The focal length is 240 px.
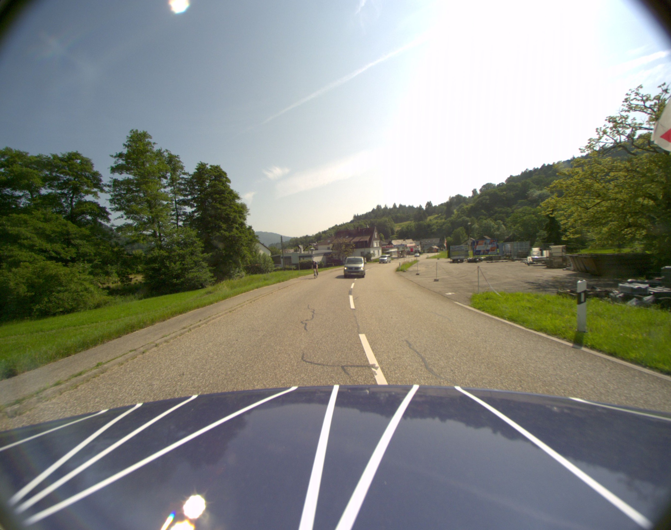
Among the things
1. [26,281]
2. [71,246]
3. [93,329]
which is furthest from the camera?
[71,246]

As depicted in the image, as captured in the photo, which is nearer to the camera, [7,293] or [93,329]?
[93,329]

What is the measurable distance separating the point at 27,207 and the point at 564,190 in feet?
151

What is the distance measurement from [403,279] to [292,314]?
554 inches

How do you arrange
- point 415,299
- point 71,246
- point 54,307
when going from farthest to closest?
point 71,246 → point 54,307 → point 415,299

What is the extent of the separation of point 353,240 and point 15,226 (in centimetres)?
6118

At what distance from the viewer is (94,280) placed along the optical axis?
24623 millimetres

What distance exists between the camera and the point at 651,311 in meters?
6.32

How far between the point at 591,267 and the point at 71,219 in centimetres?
4831

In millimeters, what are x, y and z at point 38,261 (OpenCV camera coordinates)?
(-25122, -487, 19853)

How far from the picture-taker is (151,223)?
3131cm

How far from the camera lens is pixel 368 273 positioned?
27.3m

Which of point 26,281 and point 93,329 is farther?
point 26,281

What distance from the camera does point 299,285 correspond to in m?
16.7

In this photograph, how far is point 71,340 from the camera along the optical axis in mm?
11581

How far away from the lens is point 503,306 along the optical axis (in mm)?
8109

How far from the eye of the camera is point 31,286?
1915cm

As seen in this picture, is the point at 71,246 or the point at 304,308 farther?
the point at 71,246

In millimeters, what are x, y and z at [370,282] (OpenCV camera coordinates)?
(2585, 1122, 18151)

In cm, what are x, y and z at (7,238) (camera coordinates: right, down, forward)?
(-2899, -256, 2076)

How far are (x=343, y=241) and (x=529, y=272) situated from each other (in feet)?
154

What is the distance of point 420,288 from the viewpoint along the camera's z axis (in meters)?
14.2

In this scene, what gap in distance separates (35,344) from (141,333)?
12168 millimetres
